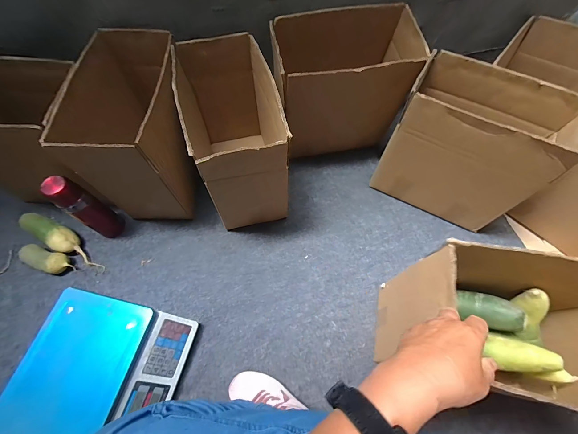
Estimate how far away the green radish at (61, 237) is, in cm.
74.7
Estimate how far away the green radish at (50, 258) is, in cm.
72.6
